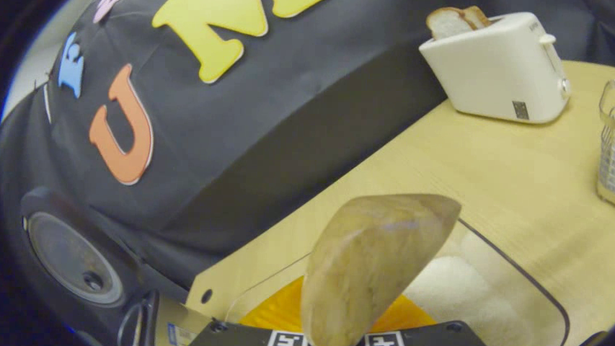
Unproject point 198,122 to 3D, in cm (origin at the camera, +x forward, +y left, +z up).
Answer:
(46.9, 23.8, 12.8)

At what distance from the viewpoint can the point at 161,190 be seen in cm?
55.5

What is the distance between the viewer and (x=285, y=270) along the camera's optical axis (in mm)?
359

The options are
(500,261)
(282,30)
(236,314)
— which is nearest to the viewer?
(500,261)

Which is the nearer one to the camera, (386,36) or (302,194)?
(386,36)

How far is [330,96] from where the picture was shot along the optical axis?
429 mm

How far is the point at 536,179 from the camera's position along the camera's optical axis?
172 millimetres

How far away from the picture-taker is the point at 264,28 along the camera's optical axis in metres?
0.371

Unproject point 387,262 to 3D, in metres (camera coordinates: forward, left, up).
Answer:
(0.058, -0.021, -0.027)

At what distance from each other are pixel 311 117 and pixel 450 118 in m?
0.279

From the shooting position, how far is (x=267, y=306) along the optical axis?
0.298 feet

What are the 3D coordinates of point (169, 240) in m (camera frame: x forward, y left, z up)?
(0.660, 0.464, -0.240)

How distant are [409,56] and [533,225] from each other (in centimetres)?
39.3

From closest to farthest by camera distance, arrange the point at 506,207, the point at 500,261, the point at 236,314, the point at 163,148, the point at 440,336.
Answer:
1. the point at 440,336
2. the point at 500,261
3. the point at 506,207
4. the point at 236,314
5. the point at 163,148

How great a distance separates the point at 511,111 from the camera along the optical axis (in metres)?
0.241

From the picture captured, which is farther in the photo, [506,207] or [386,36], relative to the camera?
[386,36]

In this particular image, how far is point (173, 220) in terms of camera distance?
0.605 meters

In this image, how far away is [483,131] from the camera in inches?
11.93

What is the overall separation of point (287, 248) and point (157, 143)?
42.0 cm

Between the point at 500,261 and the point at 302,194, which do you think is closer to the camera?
the point at 500,261

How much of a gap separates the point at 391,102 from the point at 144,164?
62.4cm

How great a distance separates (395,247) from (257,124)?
0.444 m

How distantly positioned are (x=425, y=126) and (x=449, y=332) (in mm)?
473
